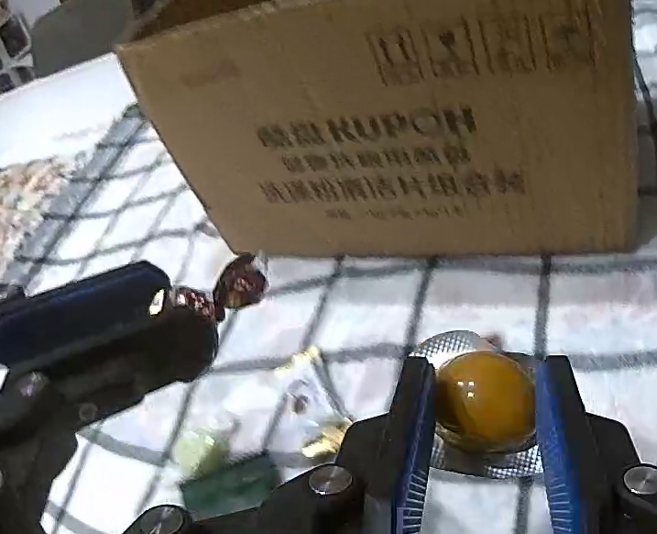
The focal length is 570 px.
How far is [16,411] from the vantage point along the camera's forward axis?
9.9 centimetres

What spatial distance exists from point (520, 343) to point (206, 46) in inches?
7.34

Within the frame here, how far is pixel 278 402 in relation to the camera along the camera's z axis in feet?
0.88

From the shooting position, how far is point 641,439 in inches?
7.20

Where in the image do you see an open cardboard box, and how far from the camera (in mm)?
[413,104], 212 mm

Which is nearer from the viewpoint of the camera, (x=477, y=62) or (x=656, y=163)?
(x=477, y=62)

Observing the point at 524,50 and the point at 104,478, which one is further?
the point at 104,478

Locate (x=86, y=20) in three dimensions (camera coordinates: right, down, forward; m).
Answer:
(-0.475, -0.425, 0.910)

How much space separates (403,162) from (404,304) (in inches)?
2.90

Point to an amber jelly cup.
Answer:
(484, 399)

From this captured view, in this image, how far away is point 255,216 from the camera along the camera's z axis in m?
0.31

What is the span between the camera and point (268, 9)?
0.659ft

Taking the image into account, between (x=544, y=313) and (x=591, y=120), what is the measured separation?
9.2 centimetres

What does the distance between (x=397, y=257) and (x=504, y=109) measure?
0.12 meters

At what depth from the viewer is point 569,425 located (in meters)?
0.09

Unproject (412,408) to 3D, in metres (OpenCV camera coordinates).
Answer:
(0.014, 0.026, 0.100)

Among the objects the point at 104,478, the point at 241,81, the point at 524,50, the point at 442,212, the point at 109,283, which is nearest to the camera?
the point at 109,283

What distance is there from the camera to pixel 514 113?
0.652 ft

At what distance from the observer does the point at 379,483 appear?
0.08m
